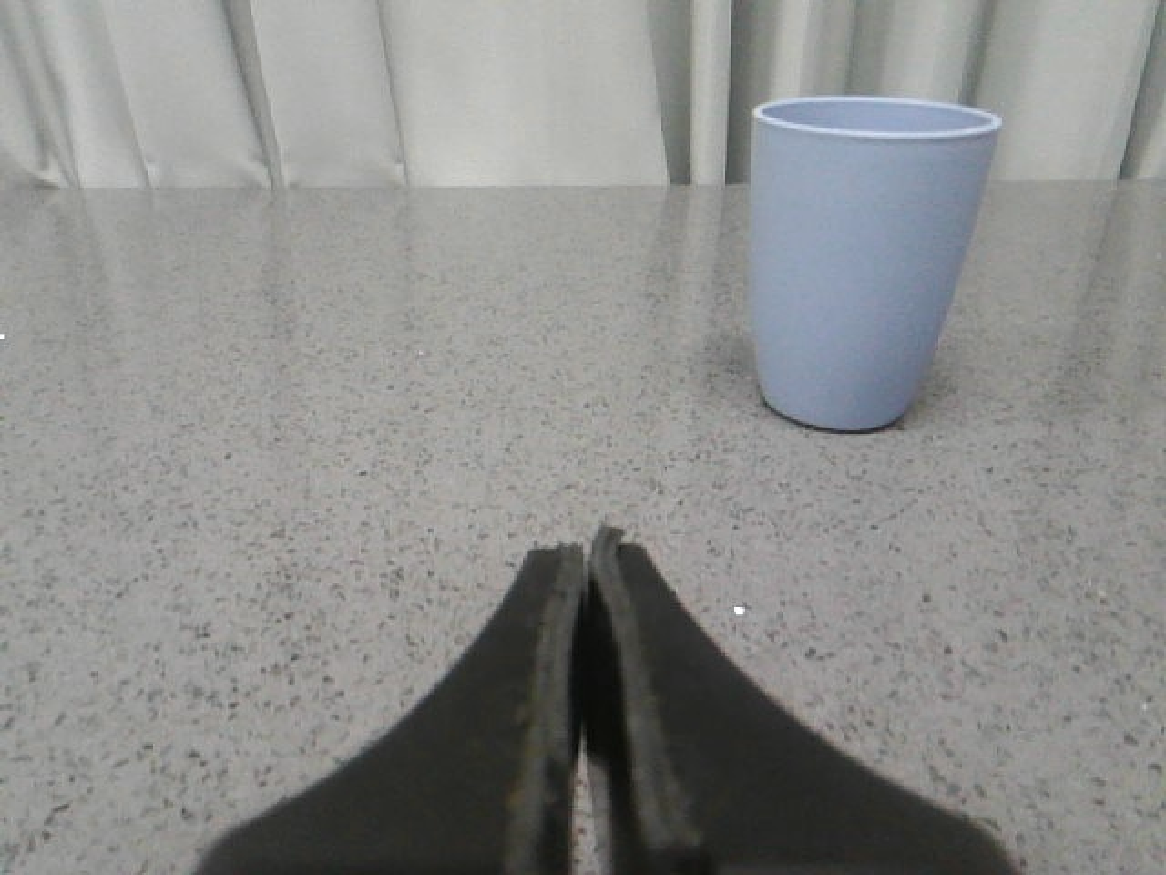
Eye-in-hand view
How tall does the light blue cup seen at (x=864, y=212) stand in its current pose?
Approximately 10.5 cm.

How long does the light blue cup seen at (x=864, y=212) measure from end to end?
Approximately 12.0 cm.

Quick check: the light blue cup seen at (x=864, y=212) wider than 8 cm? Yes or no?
No.

